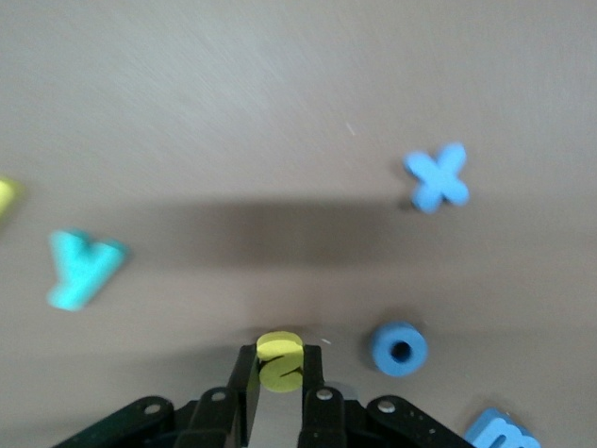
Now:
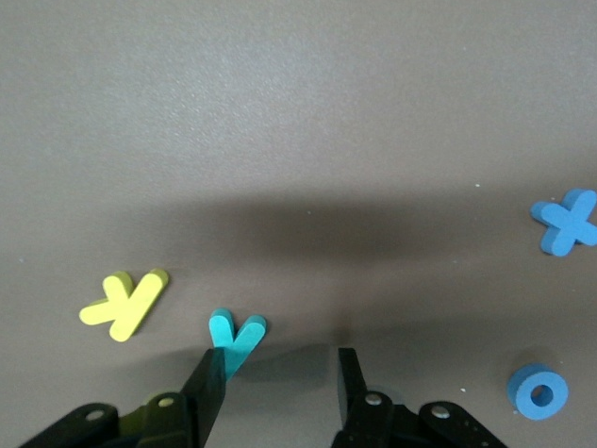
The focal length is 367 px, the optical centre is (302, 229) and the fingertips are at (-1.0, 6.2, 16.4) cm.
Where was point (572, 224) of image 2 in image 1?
[441, 179]
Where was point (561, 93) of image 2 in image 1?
[438, 59]
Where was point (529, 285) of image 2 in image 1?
[397, 240]
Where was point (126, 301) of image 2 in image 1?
out of view
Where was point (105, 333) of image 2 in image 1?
out of view
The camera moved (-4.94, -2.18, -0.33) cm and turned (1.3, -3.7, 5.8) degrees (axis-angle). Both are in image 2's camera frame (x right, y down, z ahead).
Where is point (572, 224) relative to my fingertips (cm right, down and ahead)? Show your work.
Match in image 1: (441, 179)
Lens distortion: small
With the camera's turn undone = (441, 179) rotated by (-1.3, 3.7, -5.8) degrees = (463, 171)
Disparity in x = 463 - 572 = -109 px
Pixels from centre = 463 - 302 = 161 px
Depth = (focal length × move right - pixels from centre × move ahead) / disparity = (367 × (-4.94) - 161 × (-0.33)) / (-109) = (-1812.98 - (-53.13)) / (-109) = -1759.85 / (-109) = 16.1 cm
Right of the camera ≈ 12.0 cm
Down from the camera ≈ -0.2 cm
Offset = (right, down, depth) - fingertips = (12.0, -0.2, 16.1) - (-1.0, 6.2, 16.4) = (13.0, -6.4, -0.3) cm
Is that point where the fingertips would close? no
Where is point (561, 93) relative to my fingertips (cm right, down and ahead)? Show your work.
Match in image 1: (438, 59)
Lens distortion: small
With the camera's turn undone = (438, 59) rotated by (-1.3, 3.7, -5.8) degrees = (446, 51)
Disparity in x = 446 - 561 = -115 px
Pixels from centre = 446 - 302 = 144 px
Depth = (focal length × move right - pixels from centre × move ahead) / disparity = (367 × (-4.94) - 144 × (-0.33)) / (-115) = (-1812.98 - (-47.52)) / (-115) = -1765.46 / (-115) = 15.4 cm
Right of the camera = (x - centre x) × depth / focal length = (561 - 302) × 15.4 / 367 = 10.9 cm
Down from the camera = (y - centre y) × depth / focal length = (93 - 229) × 15.4 / 367 = -5.7 cm
Offset = (right, down, depth) - fingertips = (10.9, -5.7, 15.4) - (-1.0, 6.2, 16.4) = (11.9, -11.9, -1.0) cm
Is that point where the fingertips would close? no
